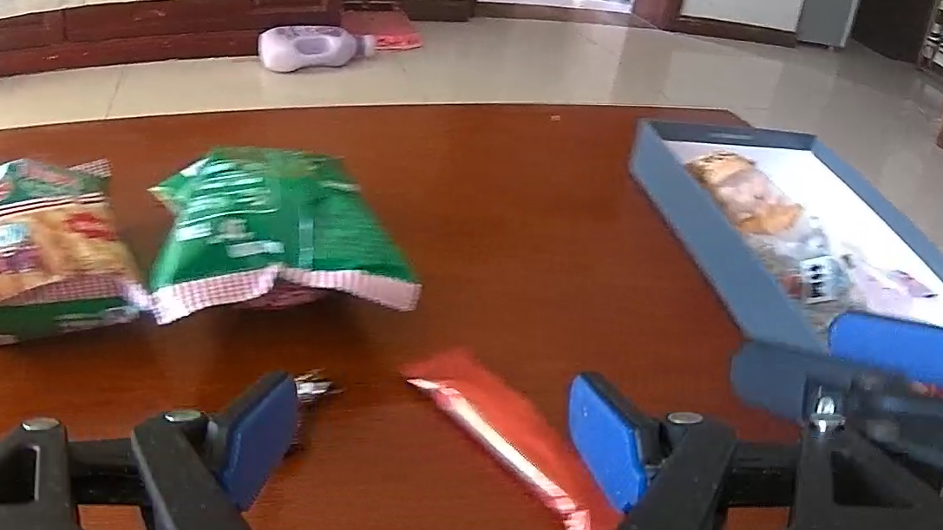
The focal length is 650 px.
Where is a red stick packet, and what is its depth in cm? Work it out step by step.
Location: (507, 445)
Endpoints: (498, 461), (543, 416)
Span in pixels = sqrt((543 - 498)**2 + (461 - 416)**2) = 64 px
Physical span ~ 2.5 cm
Depth = focal length * physical span / span in pixels = 650 * 2.5 / 64 = 25.4 cm
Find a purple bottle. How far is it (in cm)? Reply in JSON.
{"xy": [307, 48], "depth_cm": 171.6}
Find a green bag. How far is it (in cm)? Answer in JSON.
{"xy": [272, 228], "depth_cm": 25.9}
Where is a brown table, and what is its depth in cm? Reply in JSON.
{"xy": [507, 176], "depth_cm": 43.3}
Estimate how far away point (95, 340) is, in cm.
27.0
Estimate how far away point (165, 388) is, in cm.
25.5
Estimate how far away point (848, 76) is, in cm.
268.6
